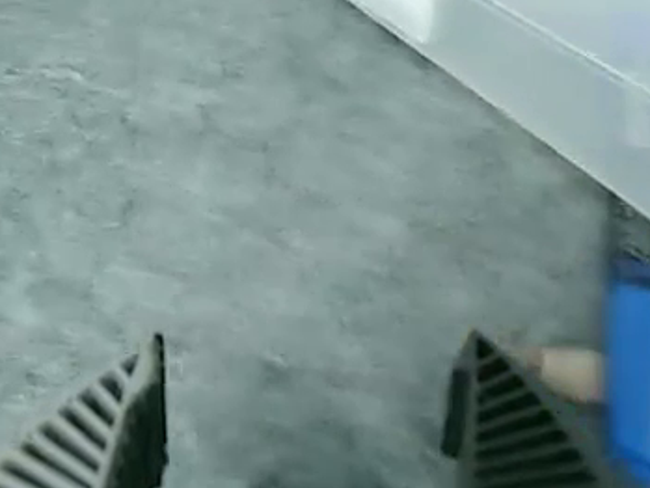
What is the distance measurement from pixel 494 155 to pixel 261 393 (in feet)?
0.288

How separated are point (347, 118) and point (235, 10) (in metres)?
0.054

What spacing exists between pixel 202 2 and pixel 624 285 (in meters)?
0.142

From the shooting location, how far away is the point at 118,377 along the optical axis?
11.6cm

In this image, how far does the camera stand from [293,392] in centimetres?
17.7

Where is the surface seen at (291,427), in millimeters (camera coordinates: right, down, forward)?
(-7, 38, 173)

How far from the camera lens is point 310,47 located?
0.237m

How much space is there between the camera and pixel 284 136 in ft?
0.711

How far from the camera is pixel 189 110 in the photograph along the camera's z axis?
22.2cm

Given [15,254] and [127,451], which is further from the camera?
[15,254]

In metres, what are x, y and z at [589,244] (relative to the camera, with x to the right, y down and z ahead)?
(0.062, 0.000, 0.204)

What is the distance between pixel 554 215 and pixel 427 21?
6.7 cm

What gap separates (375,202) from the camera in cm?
20.5

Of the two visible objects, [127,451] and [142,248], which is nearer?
[127,451]

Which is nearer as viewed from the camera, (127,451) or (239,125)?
(127,451)

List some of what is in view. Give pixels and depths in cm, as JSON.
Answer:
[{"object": "blue pen", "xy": [637, 364], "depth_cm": 17.6}]

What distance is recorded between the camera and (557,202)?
0.210 meters

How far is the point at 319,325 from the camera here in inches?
7.29
